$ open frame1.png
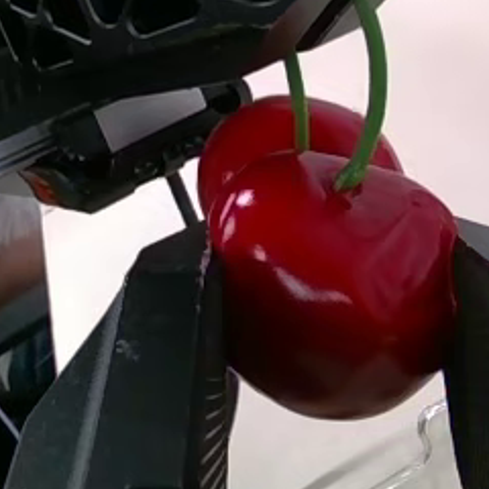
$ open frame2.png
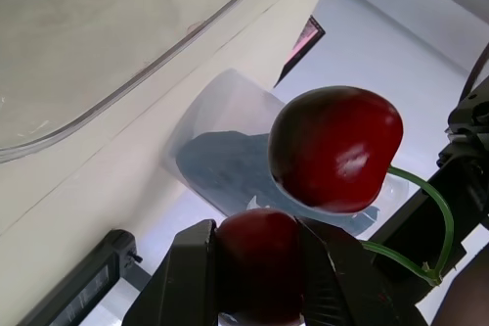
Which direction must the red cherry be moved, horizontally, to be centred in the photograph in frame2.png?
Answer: Left.
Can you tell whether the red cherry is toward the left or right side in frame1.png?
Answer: Right.
